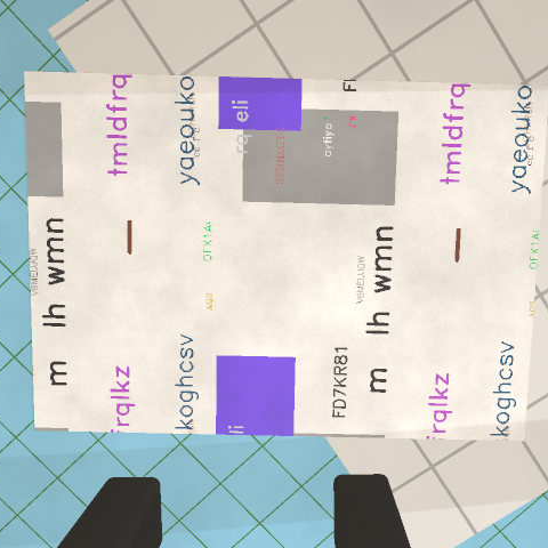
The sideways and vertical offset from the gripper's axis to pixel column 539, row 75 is 145 millimetres right and 132 millimetres up.
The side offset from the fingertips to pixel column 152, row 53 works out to 74 millimetres left.
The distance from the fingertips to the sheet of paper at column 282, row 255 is 224 millimetres.
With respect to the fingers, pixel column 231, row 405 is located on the left.
